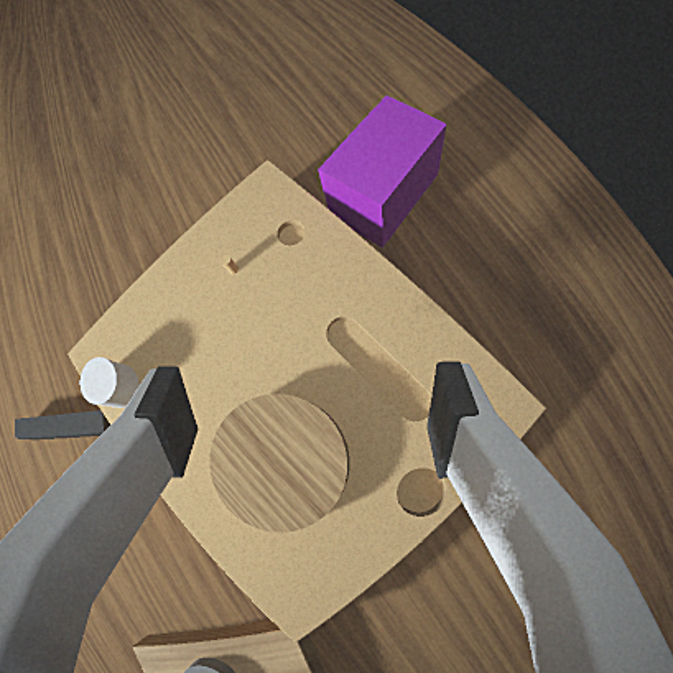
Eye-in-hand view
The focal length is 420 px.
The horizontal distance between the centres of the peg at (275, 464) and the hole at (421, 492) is 58 mm.
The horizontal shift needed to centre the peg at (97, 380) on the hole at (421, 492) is 143 mm.
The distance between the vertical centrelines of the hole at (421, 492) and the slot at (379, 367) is 54 mm.
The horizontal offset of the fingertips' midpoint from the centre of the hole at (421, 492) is 51 mm.
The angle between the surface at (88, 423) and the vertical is 90 degrees.
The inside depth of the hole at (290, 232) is 5 mm.
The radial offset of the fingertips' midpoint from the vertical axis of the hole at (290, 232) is 82 mm.
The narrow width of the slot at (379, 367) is 15 mm.
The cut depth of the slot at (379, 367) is 4 mm.
